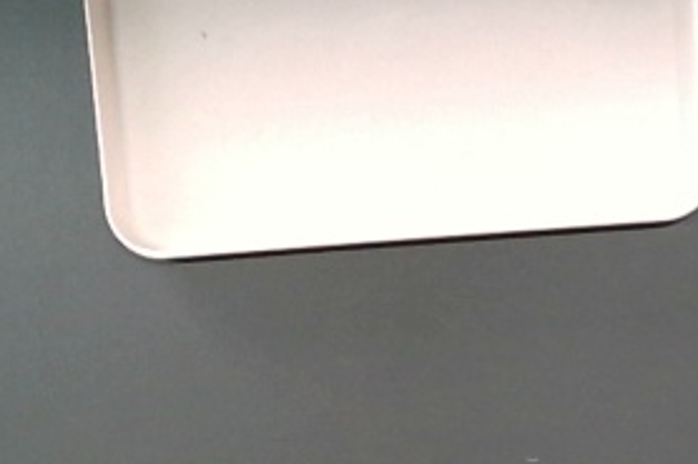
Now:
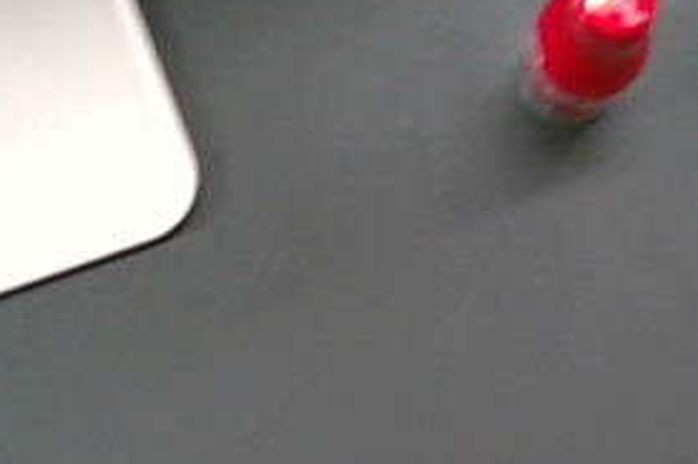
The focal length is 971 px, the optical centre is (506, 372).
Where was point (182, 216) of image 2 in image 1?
[690, 210]
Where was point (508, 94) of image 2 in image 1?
out of view
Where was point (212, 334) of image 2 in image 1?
[678, 318]
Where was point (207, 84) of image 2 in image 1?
out of view
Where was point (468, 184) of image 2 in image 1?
out of view
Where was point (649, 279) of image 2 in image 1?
out of view
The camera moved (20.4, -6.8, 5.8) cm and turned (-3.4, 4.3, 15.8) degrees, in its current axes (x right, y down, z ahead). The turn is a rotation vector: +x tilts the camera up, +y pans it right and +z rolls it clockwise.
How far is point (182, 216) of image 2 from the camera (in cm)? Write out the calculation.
Same point in image 1: (690, 210)
Lens distortion: small
With the camera's turn undone = (690, 210) rotated by (3.4, -4.3, -15.8) degrees = (559, 118)
Shift in x = 559 - 182 = 377 px
Pixels from centre = 559 - 506 = 53 px
Depth = (focal length * move right - pixels from centre * move ahead) / shift = (971 * 20.4 - 53 * 5.8) / 377 = (19808.4 - 307.4) / 377 = 19501 / 377 = 51.7 cm
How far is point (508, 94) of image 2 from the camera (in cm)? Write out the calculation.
Same point in image 1: out of view, so can't triangulate
Depth by eye ≈ 52.3 cm
